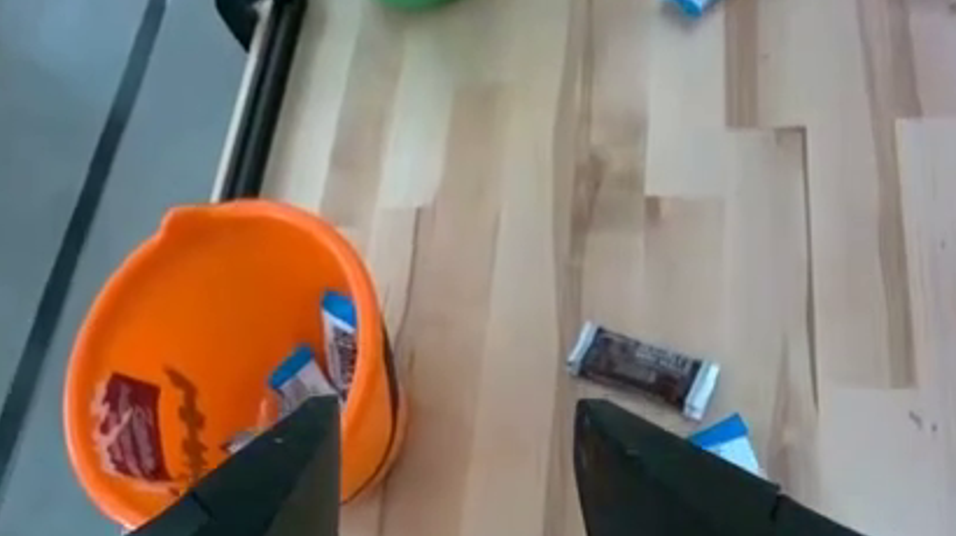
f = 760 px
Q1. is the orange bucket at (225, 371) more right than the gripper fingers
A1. No.

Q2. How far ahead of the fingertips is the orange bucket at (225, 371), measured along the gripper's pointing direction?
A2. 0.321 meters from the fingertips.

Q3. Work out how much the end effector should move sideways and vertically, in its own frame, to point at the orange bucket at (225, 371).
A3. Shift 0.113 meters to the left and 0.143 meters down.

